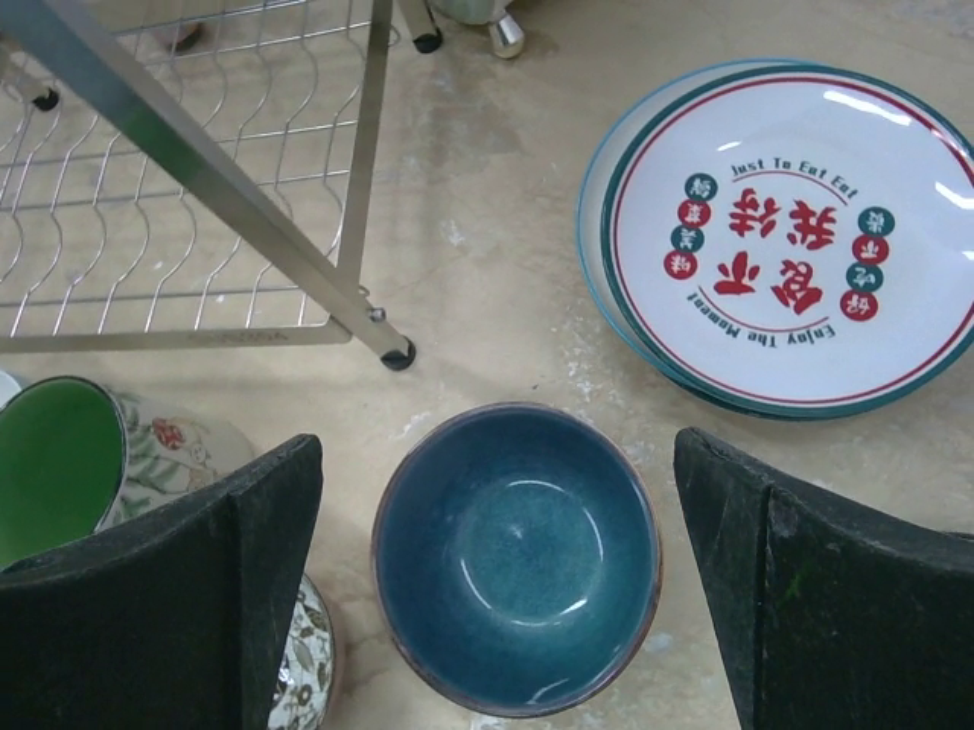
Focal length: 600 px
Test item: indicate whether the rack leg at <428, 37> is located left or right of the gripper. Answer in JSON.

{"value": "left"}

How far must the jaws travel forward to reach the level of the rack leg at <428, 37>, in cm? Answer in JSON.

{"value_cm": 41.1}

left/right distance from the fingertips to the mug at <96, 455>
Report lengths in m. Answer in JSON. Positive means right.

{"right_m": -0.251}

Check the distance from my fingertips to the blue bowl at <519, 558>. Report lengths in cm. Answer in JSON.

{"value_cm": 20.3}

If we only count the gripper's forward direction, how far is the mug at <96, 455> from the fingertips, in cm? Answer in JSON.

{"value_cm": 11.2}

